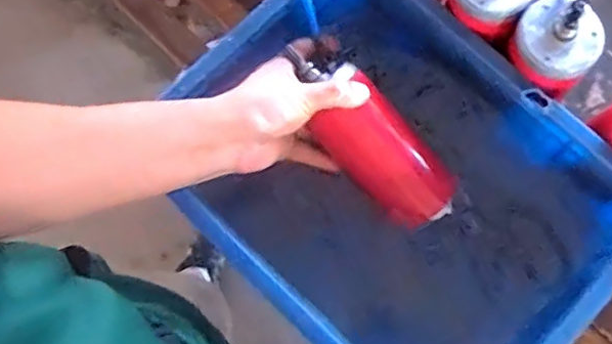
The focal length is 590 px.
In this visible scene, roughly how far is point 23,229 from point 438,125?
0.36 meters

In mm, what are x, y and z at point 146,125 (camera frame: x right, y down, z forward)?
(-116, -35, 467)

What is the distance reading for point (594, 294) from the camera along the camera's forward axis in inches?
18.08

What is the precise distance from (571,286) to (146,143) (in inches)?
14.95

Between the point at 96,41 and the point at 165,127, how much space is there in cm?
131.4

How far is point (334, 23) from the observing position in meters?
0.60

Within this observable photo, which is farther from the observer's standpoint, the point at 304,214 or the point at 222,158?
the point at 304,214

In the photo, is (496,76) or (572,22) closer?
(572,22)

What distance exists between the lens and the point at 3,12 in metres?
1.73

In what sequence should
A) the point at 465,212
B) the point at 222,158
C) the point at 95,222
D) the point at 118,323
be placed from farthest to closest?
the point at 95,222 > the point at 465,212 > the point at 222,158 > the point at 118,323

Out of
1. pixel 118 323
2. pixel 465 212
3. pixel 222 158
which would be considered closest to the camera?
pixel 118 323

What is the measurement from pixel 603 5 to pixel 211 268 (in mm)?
954

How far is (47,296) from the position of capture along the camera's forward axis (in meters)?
0.43

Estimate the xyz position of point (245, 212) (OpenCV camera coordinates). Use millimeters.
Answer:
(-58, 41, 609)

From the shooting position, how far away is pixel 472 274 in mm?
543

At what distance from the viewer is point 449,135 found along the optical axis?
56.7 centimetres

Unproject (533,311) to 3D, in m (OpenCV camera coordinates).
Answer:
(0.208, 0.127, 0.514)

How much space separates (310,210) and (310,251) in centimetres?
4.3

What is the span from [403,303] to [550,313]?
0.456 ft

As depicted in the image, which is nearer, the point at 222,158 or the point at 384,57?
the point at 222,158

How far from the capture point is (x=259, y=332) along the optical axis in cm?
132.7

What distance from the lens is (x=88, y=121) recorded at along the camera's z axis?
1.496 feet

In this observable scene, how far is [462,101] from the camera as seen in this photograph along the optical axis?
560 millimetres
